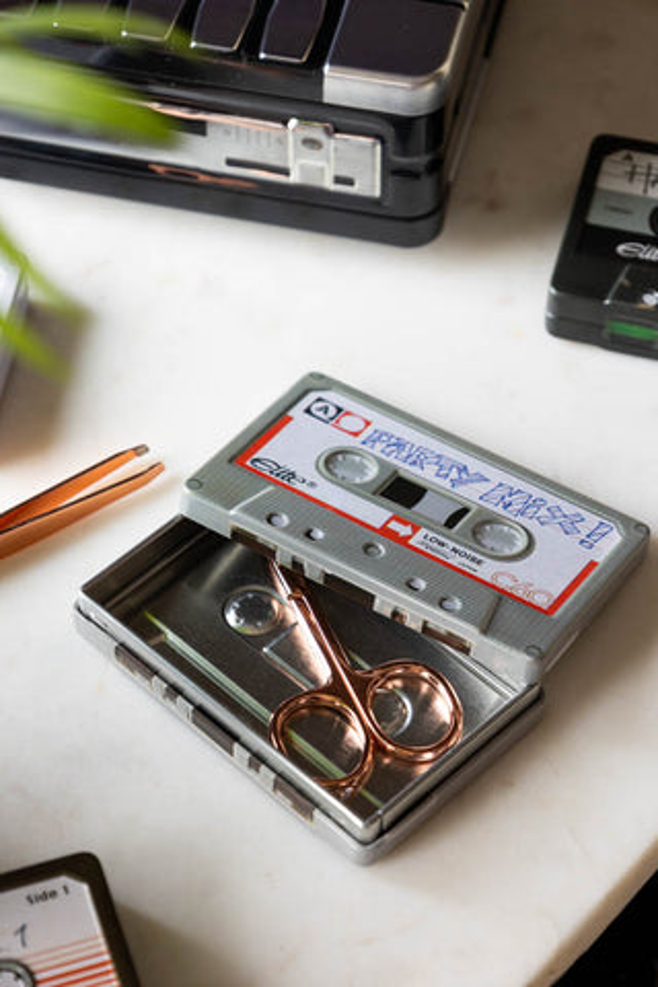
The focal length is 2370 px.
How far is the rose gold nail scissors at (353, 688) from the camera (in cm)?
55.8
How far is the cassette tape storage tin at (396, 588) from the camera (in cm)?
57.4
